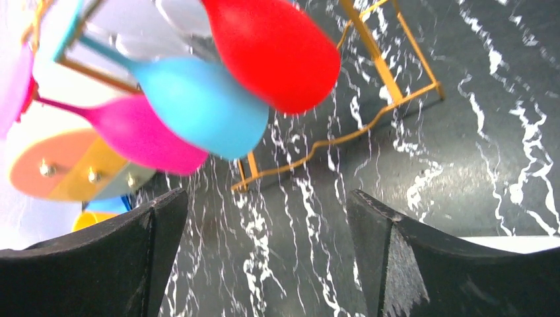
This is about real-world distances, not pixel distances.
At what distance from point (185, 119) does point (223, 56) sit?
0.06 meters

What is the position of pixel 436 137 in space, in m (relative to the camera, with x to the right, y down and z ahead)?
(0.202, -0.031, 0.368)

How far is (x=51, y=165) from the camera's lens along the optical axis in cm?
47.8

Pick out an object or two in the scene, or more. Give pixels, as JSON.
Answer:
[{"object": "clear wine glasses", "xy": [139, 43]}, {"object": "yellow wine glass", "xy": [89, 220]}]

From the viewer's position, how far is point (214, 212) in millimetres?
546

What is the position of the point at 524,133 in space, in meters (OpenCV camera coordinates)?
(0.277, -0.032, 0.322)

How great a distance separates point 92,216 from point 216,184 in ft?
0.71

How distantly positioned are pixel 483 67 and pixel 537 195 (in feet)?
0.54

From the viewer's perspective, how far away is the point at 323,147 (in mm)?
450

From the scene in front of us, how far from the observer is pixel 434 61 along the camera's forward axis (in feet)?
1.26

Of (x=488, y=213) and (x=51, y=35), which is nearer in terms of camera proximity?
(x=51, y=35)

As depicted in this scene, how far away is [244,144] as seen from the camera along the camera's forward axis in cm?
27.5

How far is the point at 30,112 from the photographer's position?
18.00 inches

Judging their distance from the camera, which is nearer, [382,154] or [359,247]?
[359,247]

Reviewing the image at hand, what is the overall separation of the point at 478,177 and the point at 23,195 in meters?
0.98

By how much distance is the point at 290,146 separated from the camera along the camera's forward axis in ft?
1.58

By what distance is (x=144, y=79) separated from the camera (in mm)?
224

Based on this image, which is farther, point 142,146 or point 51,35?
point 142,146
